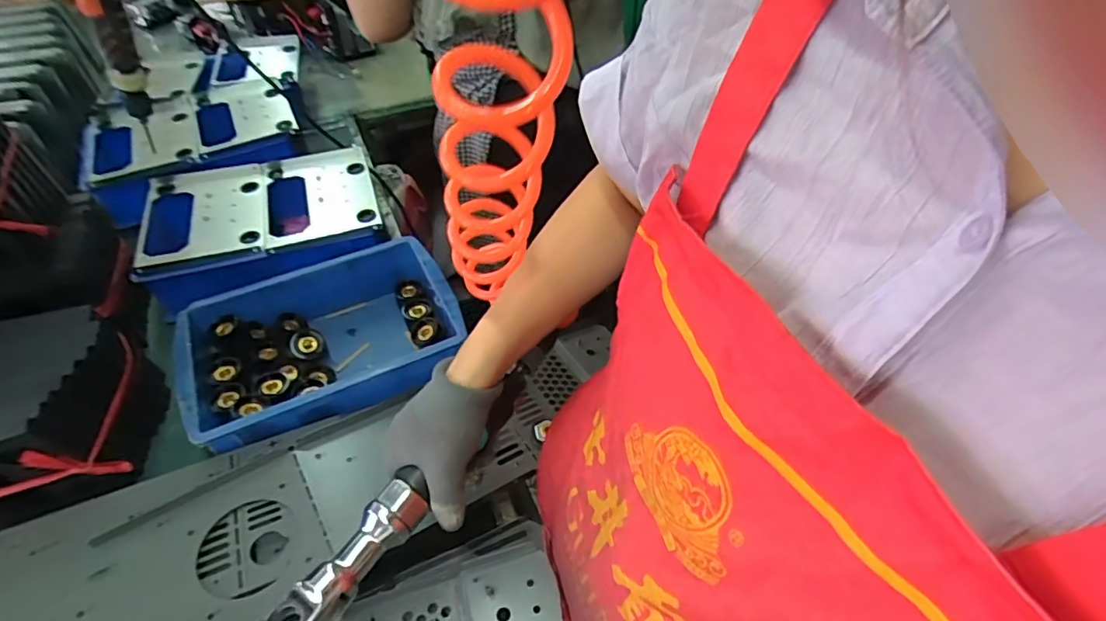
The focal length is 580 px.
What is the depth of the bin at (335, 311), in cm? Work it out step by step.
Edge pixels: (174, 388), (457, 298)
Physical size ≈ 35.9 cm
Apparent size = √((457 - 174)² + (388 - 298)²) = 297 px
Distance = focal length × physical size / apparent size = 580 × 35.9 / 297 = 70.1 cm
